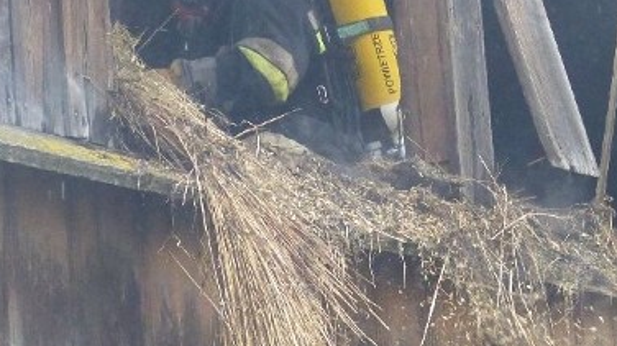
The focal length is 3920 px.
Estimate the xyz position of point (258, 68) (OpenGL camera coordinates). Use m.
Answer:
(-0.19, 0.39, -14.69)

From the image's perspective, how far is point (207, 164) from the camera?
12438 millimetres

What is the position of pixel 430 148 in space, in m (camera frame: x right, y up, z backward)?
(0.48, 0.10, -15.32)

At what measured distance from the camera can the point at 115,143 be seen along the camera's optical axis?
1271 centimetres

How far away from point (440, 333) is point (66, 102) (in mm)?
2612

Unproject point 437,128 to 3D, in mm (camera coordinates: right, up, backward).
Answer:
(502, 173, -15274)

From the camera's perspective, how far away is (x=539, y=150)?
2089 cm

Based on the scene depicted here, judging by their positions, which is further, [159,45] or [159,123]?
[159,45]

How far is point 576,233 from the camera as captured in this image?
15773 mm

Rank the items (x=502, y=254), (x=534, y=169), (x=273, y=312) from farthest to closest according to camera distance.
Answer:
(x=534, y=169) > (x=502, y=254) > (x=273, y=312)

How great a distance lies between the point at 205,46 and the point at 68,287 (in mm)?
3993

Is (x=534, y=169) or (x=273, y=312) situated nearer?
(x=273, y=312)

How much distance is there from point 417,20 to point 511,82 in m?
5.54

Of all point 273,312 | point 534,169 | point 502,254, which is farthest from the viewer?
point 534,169

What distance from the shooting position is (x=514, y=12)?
15.1 metres

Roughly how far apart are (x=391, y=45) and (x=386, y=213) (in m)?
2.30

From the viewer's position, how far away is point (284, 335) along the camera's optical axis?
12.0m

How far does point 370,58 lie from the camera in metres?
15.9

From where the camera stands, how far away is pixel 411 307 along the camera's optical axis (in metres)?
14.6

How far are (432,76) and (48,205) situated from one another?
3.34 m

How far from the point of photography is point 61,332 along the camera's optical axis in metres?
12.2

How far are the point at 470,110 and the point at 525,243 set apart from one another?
0.97 metres
